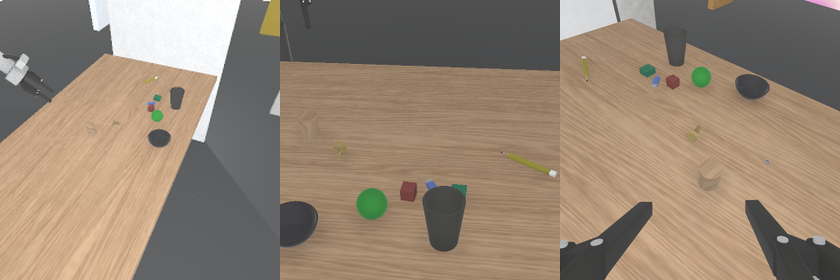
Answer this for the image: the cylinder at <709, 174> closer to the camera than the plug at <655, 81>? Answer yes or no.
yes
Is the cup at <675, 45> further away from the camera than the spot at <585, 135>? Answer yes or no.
yes
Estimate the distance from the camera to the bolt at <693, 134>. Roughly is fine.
405 millimeters
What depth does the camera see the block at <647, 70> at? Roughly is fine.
552 millimeters
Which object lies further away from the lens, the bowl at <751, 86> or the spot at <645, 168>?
the bowl at <751, 86>
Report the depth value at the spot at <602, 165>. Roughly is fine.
378 millimeters
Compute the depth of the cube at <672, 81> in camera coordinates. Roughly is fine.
518 millimeters
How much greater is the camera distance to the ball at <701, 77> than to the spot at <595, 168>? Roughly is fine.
136 millimeters
